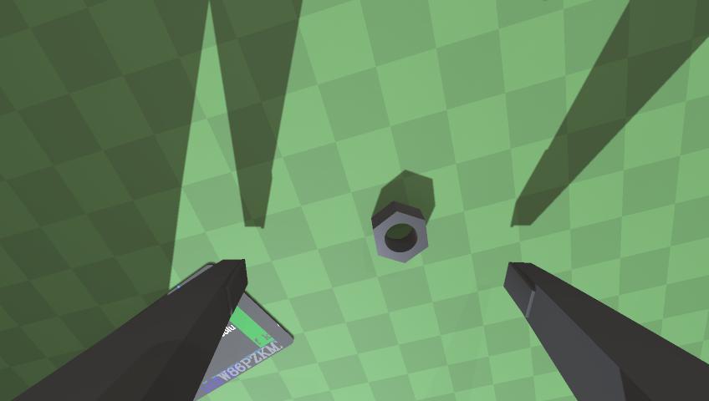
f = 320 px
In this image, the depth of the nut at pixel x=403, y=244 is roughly 5 inches.
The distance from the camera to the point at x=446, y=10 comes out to 4 inches.
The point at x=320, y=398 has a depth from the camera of 7 inches.
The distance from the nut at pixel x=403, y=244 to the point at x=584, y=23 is 4 inches.
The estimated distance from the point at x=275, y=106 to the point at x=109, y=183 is 3 inches.
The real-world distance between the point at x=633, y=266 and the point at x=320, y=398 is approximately 6 inches.
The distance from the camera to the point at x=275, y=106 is 4 inches.
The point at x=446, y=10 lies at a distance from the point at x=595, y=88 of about 2 inches.
